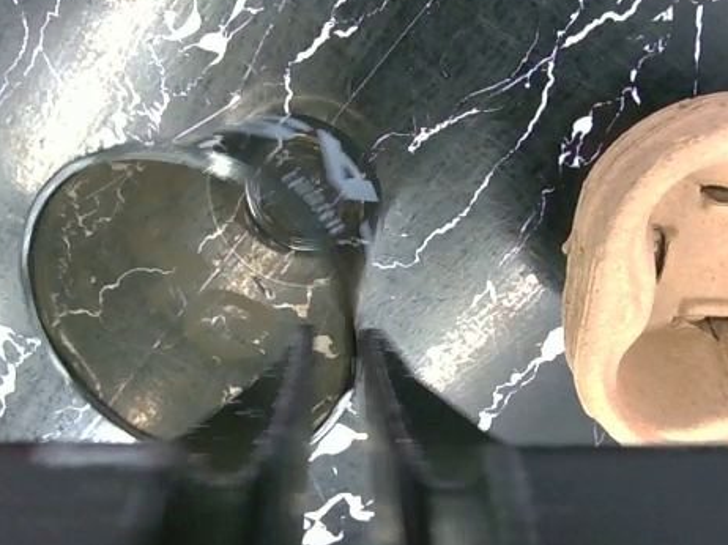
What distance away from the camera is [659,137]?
16.0 cm

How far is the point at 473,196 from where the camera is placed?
0.228 meters

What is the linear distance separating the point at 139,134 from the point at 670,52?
0.187 meters

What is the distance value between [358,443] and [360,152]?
133mm

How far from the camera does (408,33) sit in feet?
0.675

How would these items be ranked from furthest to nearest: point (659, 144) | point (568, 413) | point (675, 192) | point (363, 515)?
point (363, 515) > point (568, 413) > point (675, 192) > point (659, 144)

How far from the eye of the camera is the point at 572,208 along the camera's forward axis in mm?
228

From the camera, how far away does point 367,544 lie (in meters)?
0.304

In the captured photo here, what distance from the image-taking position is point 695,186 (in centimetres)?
19.4

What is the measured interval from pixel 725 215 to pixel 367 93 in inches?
4.83

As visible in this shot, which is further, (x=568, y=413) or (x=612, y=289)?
(x=568, y=413)

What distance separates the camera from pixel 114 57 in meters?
0.214

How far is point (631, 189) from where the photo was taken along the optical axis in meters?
0.157

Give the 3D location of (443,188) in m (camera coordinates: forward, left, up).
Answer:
(0.227, -0.029, 0.031)

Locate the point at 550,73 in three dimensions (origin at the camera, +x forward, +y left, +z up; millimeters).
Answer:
(209, -63, 67)

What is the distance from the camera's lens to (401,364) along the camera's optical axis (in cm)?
11.5

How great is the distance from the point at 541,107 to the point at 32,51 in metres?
0.182

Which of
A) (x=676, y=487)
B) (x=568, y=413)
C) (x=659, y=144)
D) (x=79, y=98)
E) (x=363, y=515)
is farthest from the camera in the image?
(x=363, y=515)

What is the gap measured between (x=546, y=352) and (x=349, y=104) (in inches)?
4.97

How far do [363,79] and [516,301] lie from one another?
0.104 m

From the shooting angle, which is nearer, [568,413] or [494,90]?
[494,90]

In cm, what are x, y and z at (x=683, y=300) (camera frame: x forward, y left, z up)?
(21.0, -10.7, -0.9)

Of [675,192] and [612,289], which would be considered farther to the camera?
[675,192]
